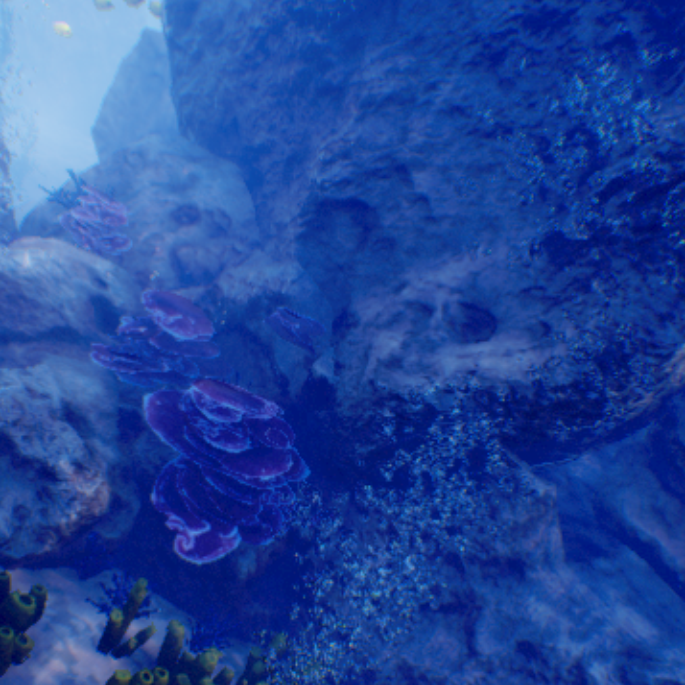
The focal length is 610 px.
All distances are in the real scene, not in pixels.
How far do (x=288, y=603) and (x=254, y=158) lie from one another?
7069 millimetres

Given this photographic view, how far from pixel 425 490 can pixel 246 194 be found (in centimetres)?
637

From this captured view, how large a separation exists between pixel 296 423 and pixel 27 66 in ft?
119

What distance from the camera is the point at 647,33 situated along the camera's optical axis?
6.34 m

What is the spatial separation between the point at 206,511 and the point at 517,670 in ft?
11.6

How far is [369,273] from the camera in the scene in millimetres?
7897

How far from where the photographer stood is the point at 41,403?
594 centimetres

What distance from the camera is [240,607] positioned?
667 cm

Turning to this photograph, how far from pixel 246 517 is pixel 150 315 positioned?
3227mm

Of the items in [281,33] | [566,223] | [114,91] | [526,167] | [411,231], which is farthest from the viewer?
[114,91]

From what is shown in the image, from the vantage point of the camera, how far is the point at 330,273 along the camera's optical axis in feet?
27.5

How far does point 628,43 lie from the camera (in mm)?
6363

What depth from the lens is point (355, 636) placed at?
6419 millimetres

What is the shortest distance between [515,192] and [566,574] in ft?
13.6

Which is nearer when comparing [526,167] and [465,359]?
[465,359]

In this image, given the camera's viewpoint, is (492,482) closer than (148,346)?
Yes

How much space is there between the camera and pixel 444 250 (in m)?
7.23

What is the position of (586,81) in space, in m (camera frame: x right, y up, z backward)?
(2.31, 2.44, -6.55)

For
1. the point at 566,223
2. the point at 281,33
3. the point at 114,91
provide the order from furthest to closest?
the point at 114,91, the point at 281,33, the point at 566,223

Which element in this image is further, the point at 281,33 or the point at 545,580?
the point at 281,33

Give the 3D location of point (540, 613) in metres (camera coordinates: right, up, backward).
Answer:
(2.03, -2.81, -6.18)

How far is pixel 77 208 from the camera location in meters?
10.1

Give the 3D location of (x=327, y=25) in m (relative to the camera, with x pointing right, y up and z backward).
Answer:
(-0.26, 4.16, -8.99)
